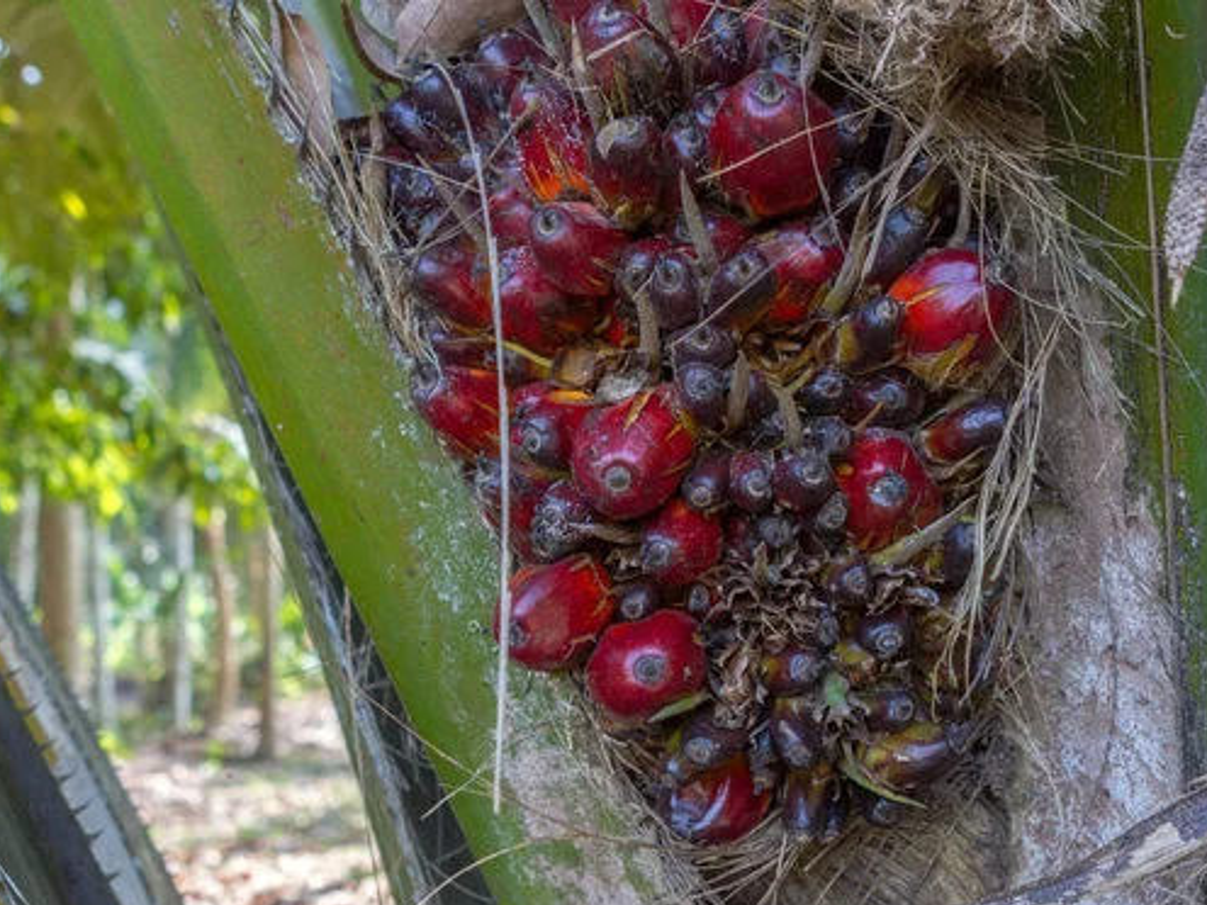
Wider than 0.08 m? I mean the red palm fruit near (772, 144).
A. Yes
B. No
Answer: B
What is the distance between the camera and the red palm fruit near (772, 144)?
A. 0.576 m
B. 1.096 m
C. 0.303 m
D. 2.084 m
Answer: A
